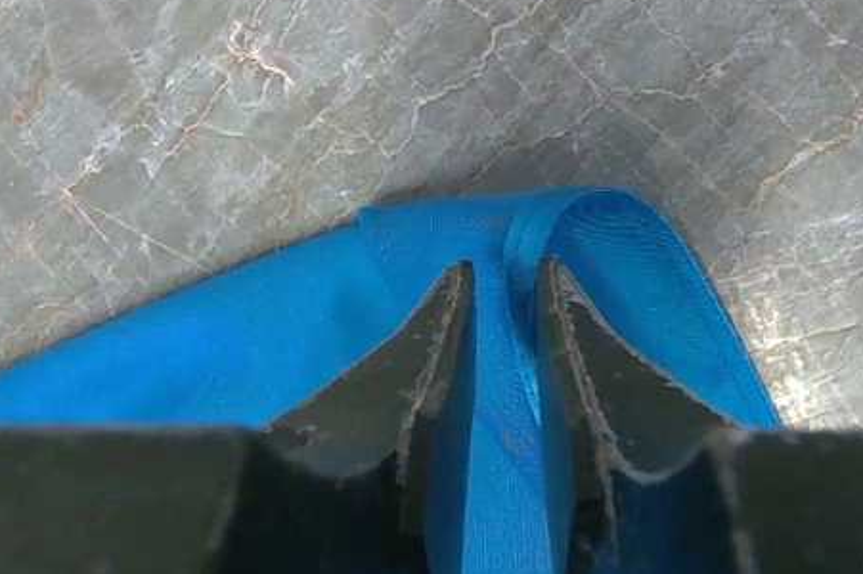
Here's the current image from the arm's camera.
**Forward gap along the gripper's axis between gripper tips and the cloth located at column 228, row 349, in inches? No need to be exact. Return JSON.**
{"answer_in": 1}

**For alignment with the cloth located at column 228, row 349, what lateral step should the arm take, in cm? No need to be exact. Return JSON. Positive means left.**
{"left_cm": 8}

